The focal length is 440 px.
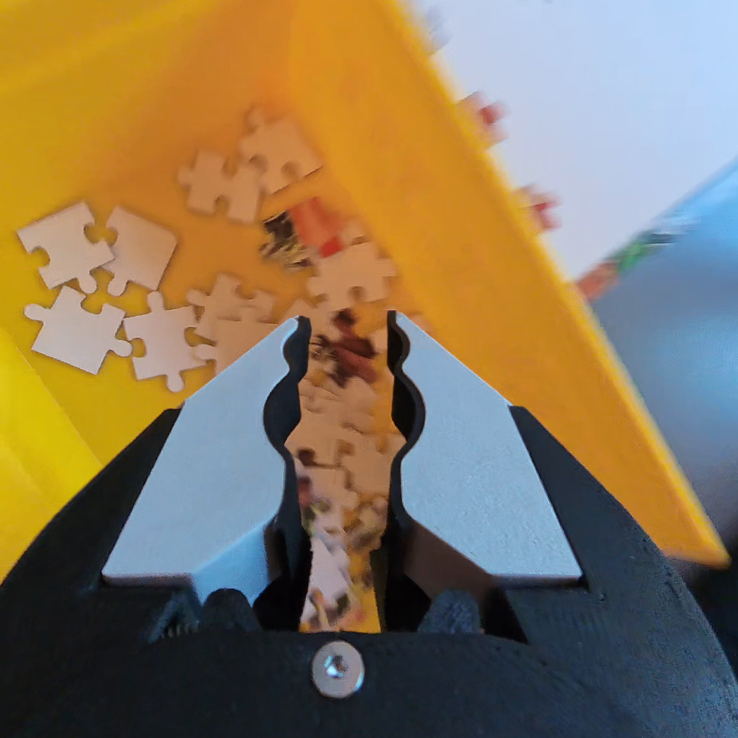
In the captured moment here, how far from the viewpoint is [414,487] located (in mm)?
77

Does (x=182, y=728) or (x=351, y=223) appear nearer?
(x=182, y=728)

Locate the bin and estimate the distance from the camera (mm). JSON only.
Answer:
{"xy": [165, 19], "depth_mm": 153}

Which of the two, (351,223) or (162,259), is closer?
(162,259)

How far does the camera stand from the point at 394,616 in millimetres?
237

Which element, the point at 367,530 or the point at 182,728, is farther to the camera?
the point at 367,530

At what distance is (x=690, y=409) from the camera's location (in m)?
0.293

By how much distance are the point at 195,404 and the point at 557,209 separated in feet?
0.827

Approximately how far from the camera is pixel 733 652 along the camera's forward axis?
0.913 feet

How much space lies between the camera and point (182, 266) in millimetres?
222

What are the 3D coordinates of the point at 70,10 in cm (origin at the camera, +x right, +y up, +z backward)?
(-9.3, 11.1, -13.1)

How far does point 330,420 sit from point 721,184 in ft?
0.958

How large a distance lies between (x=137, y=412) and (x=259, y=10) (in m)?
0.186

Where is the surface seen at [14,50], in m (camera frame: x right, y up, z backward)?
(-0.111, 0.099, -0.131)

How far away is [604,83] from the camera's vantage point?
27.4 centimetres

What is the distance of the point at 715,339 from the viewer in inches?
11.65

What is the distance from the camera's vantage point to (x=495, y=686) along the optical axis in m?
0.050

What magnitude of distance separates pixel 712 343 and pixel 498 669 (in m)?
0.322
